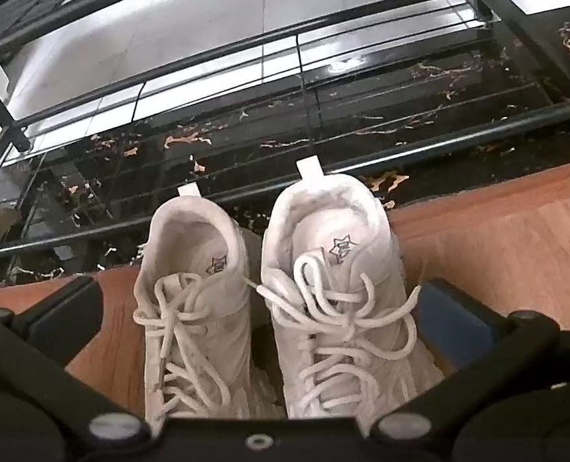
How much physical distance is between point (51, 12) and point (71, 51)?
2.895 feet

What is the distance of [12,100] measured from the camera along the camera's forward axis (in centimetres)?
96.6

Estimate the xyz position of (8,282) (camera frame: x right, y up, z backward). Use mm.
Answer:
(-330, -72, -529)

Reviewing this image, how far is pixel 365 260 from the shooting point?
0.29 metres

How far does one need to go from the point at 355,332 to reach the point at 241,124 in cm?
39.7

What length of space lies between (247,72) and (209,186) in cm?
23.2

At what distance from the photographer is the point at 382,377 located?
26.3cm

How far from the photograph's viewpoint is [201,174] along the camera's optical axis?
0.55 m

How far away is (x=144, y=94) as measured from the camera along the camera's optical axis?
28.97 inches

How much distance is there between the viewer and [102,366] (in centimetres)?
41.2

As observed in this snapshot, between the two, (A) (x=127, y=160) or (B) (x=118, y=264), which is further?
(A) (x=127, y=160)

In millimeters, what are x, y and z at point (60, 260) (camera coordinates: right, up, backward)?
(-257, -39, -530)

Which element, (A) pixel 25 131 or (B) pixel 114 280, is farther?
(A) pixel 25 131

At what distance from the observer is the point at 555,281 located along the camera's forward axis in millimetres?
332

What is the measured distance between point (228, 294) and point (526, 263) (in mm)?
226

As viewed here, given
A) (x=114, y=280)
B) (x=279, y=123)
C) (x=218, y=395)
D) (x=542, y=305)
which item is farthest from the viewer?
(x=279, y=123)

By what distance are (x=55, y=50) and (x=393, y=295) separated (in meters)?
1.15

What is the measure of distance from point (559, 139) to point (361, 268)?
0.903ft

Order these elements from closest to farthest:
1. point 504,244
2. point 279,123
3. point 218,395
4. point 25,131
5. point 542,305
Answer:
point 218,395, point 542,305, point 504,244, point 279,123, point 25,131

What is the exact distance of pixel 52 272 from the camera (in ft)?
1.70

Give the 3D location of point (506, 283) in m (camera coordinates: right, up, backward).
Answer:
(0.167, -0.043, -0.347)

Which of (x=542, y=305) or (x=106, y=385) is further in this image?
(x=106, y=385)

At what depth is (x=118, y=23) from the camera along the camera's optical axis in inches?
42.12
